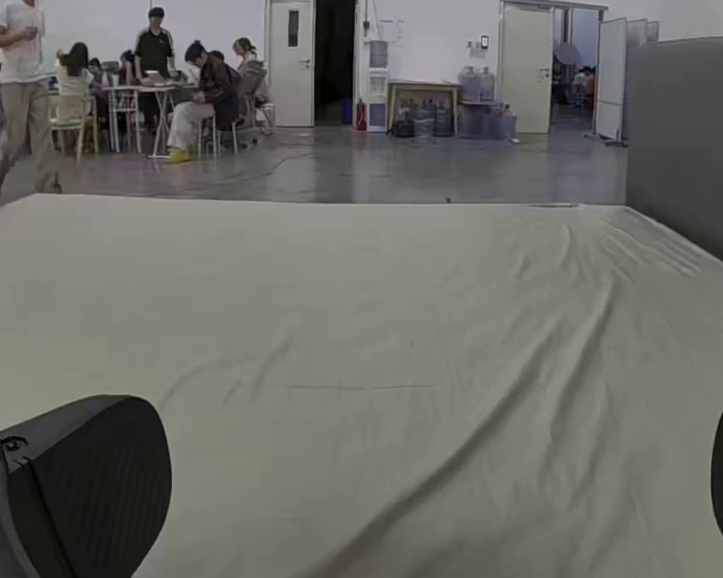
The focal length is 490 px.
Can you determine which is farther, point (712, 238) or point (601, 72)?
point (601, 72)

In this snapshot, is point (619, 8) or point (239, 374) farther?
point (619, 8)

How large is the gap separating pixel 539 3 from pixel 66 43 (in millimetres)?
7773

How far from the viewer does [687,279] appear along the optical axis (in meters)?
0.818

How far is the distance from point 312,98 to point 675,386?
7190mm

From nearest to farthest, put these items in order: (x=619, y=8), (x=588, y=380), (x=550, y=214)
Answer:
(x=588, y=380), (x=550, y=214), (x=619, y=8)

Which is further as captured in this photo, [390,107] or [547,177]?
[390,107]

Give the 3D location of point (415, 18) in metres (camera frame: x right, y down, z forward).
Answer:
(0.707, -3.888, 6.251)

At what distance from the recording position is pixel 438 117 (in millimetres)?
6266

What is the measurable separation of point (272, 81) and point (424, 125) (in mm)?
2484

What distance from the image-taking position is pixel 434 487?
0.452m

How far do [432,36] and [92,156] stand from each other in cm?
490.5

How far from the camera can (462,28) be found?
247.03 inches

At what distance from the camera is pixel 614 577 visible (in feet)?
1.077

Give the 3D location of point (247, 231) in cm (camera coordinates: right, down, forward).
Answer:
(-27.6, -13.1, 116.2)

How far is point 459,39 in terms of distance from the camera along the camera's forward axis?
6.355 meters

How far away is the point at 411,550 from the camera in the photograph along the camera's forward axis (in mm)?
387

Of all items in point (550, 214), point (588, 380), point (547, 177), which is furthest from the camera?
point (547, 177)

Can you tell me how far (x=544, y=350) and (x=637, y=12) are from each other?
789.2 cm

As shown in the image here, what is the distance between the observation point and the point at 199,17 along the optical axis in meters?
6.374

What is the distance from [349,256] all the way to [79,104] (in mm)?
5011

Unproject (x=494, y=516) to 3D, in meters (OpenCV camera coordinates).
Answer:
(0.112, 0.213, 0.412)

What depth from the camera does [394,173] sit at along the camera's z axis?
435.3 centimetres
